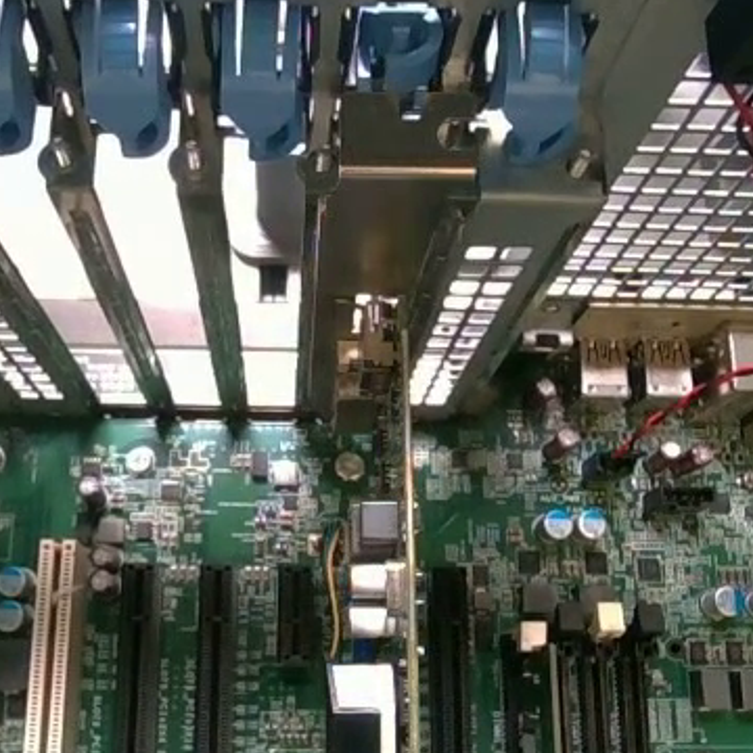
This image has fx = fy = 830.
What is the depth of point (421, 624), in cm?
22.0
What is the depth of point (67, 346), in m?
0.192
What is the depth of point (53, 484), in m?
0.227
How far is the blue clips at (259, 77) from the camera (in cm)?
11.9
